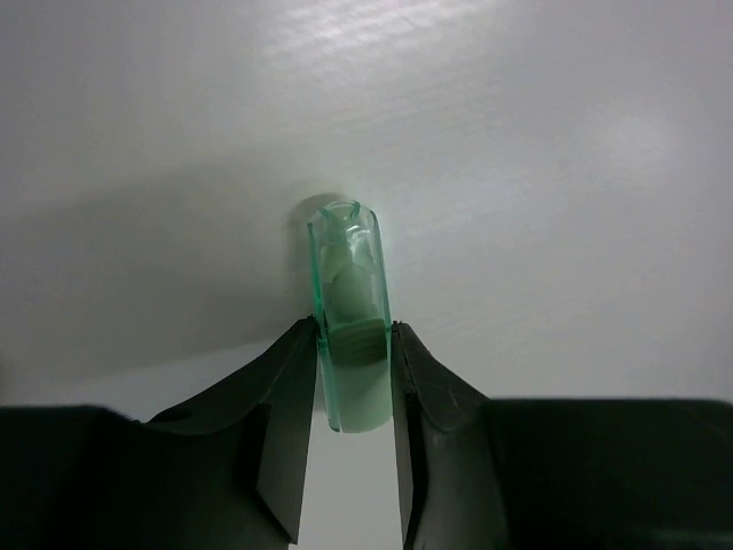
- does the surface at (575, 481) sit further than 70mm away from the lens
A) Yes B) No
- B)
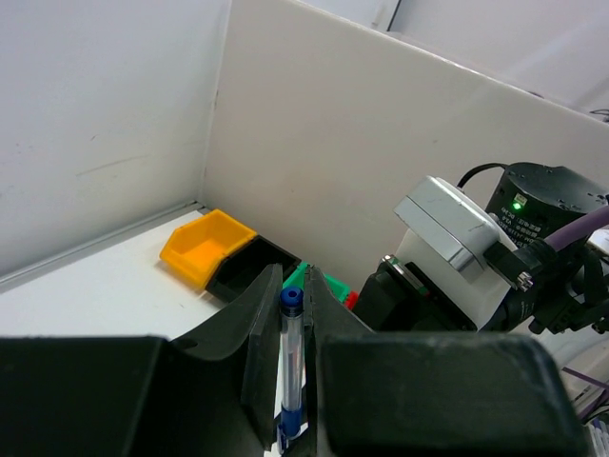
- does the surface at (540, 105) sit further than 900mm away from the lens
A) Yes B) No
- B)
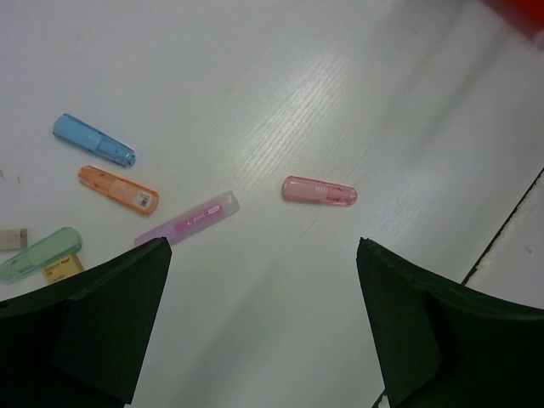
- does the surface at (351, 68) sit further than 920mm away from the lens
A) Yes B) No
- B)
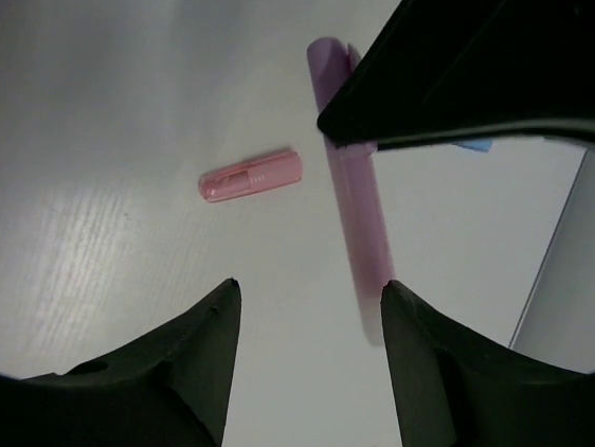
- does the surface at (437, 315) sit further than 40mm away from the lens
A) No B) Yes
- B)
